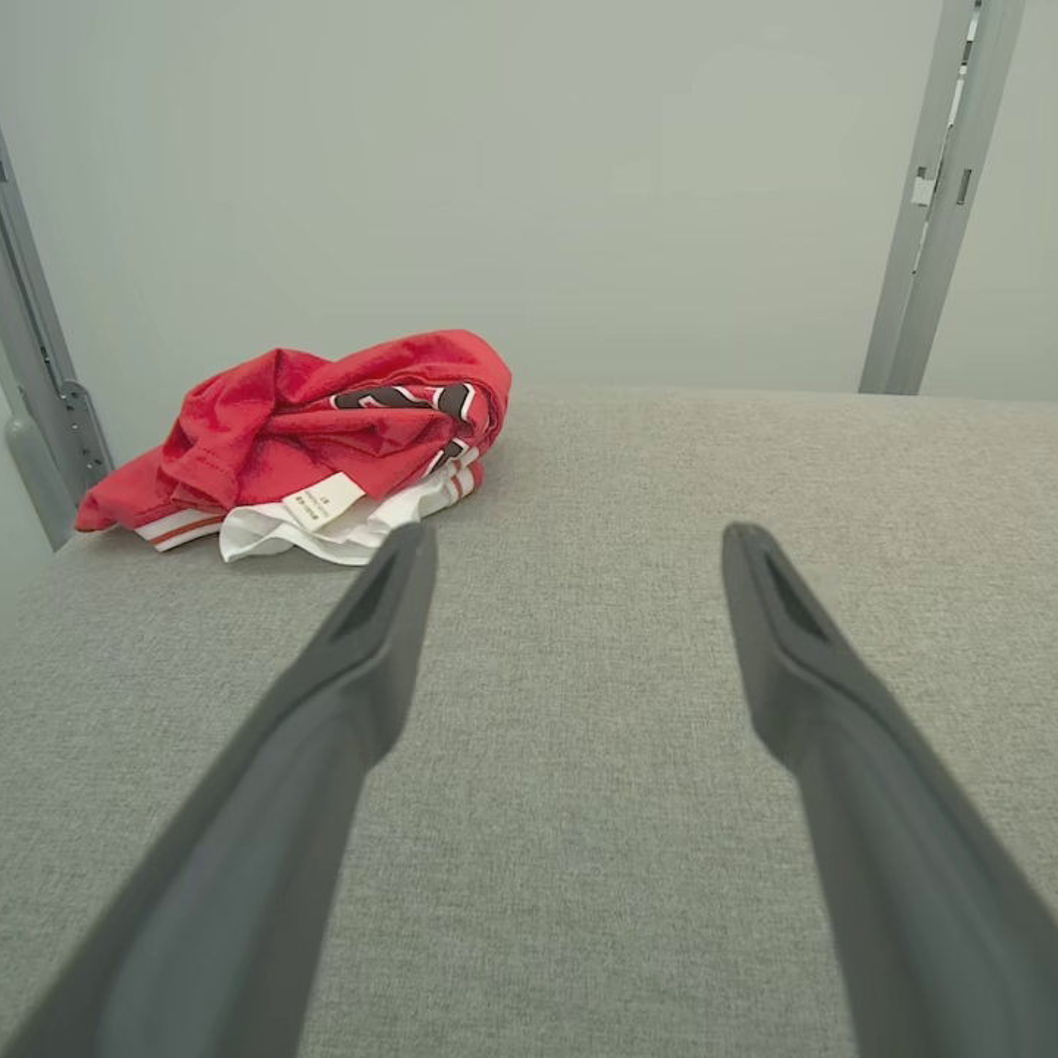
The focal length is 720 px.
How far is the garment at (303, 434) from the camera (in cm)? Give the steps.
Actual size ≈ 20.9 cm
Edges: (118, 468), (507, 398)
Size in pixels = √((507 − 118)² + (468 − 398)²) = 395 px
Distance = focal length × actual size ÷ size in pixels = 720 × 20.9 ÷ 395 = 38.1 cm
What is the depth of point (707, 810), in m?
0.239
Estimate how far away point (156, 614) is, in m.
0.321
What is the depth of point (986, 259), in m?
0.783
